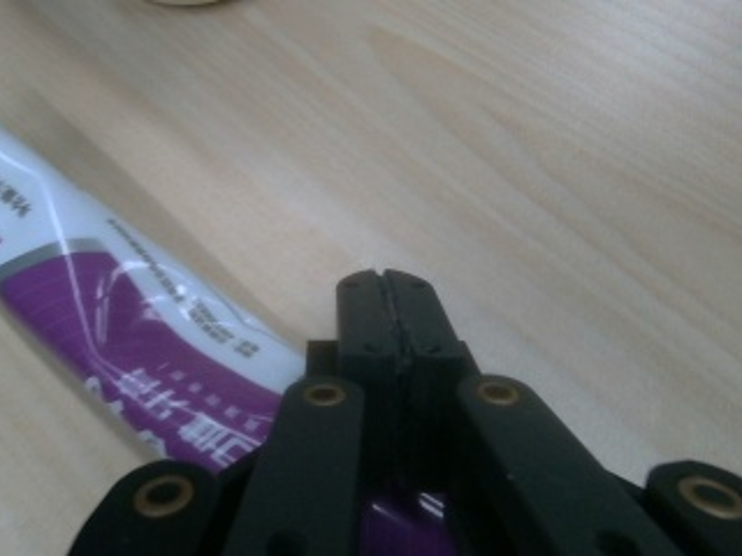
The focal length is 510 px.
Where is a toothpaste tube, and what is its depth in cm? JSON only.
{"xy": [188, 367], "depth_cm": 9.4}
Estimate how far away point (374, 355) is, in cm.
7.7
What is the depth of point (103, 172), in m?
0.150
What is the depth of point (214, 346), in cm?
9.6
